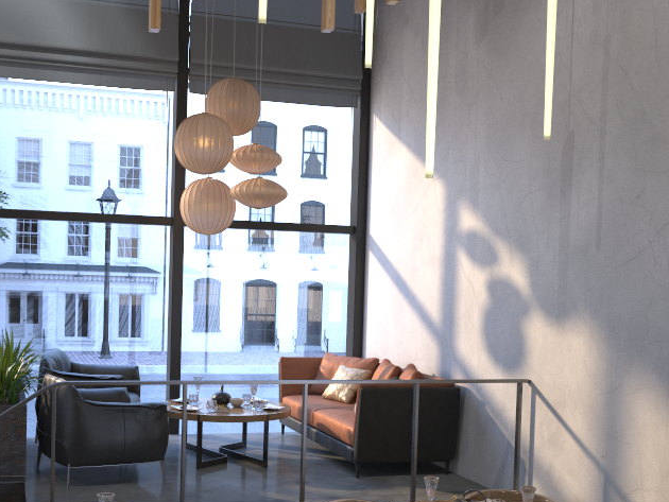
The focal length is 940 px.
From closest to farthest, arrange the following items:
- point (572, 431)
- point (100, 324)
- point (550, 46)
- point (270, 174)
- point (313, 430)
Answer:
point (550, 46), point (572, 431), point (313, 430), point (100, 324), point (270, 174)

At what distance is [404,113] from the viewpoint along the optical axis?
8.62 m

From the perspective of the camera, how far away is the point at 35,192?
2470 cm

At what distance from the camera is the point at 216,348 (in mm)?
26210

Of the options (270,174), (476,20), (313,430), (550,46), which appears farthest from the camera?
(270,174)

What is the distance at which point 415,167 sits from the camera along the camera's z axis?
832 cm

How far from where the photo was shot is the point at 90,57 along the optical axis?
8516 mm

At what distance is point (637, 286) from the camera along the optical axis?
17.6 feet

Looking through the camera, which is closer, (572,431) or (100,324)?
(572,431)

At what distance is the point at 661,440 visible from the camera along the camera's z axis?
16.8ft

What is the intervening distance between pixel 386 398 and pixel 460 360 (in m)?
0.74

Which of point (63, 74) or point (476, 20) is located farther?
point (63, 74)

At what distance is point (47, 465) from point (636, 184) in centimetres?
471

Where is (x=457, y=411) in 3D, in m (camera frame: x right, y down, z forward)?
(0.94, 1.24, 7.22)

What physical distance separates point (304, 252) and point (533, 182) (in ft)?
68.0

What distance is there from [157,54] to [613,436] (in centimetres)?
537

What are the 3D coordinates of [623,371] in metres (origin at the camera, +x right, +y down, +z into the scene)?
(1.67, 0.70, 5.45)

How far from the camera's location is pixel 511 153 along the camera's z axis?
6.78m

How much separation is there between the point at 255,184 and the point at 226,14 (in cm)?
226

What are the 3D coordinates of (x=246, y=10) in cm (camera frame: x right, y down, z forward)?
(-83, -227, 903)

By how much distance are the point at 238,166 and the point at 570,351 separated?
132 inches

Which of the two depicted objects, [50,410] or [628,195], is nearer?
[628,195]

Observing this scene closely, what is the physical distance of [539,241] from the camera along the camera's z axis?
20.9 feet
